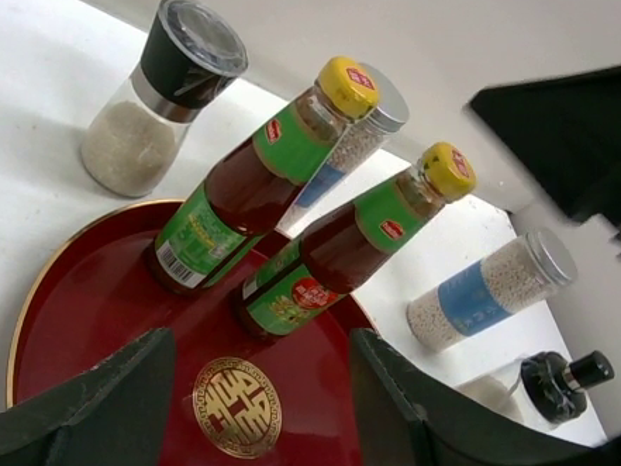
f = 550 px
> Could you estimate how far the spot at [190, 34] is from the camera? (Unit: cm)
approx. 32.5 cm
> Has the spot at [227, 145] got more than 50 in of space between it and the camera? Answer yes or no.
no
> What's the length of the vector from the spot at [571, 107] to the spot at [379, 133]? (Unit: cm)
approx. 19.0 cm
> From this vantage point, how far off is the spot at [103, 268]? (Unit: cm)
approx. 34.9 cm
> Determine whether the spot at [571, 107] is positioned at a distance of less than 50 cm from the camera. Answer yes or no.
yes
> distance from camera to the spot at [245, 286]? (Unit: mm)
approx. 390 mm
